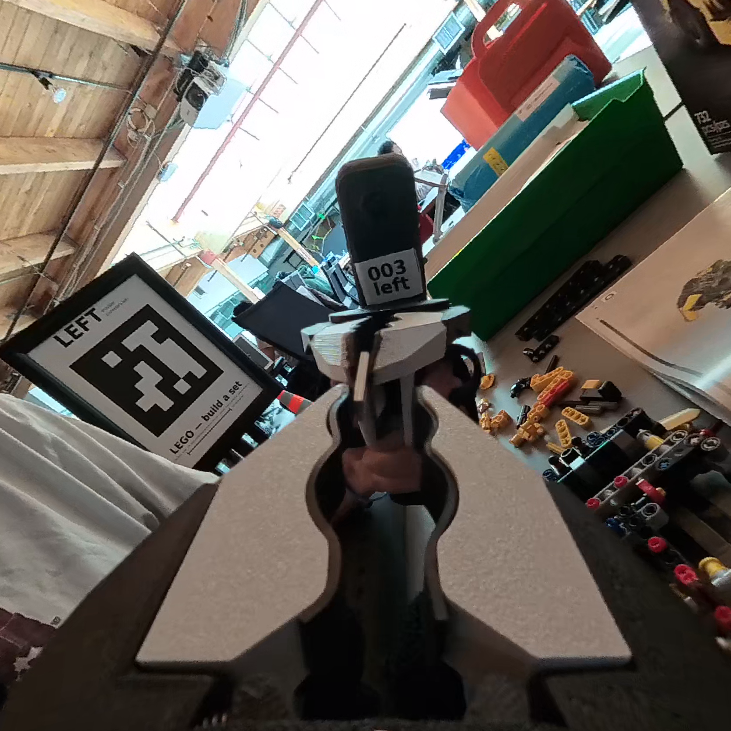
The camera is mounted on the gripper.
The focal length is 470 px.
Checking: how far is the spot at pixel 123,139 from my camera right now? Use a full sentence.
The z-distance from the camera to the spot at pixel 123,139 is 5.13 m.
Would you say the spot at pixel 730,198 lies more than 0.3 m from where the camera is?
Yes
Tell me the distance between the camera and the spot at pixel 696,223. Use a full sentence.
The camera is separated from the spot at pixel 696,223 by 0.40 m.
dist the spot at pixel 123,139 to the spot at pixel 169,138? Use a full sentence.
Measured in 3D, the distance from the spot at pixel 123,139 to the spot at pixel 169,138 is 0.48 m.
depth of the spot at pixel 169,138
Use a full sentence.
Relative to the camera, the spot at pixel 169,138 sits at a depth of 5.04 m.
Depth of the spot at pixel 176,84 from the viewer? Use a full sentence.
Measured from the camera, the spot at pixel 176,84 is 4.69 m away.
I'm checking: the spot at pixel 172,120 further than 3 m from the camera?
Yes
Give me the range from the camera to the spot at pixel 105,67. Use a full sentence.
Relative to the camera, the spot at pixel 105,67 sits at a depth of 4.64 m.
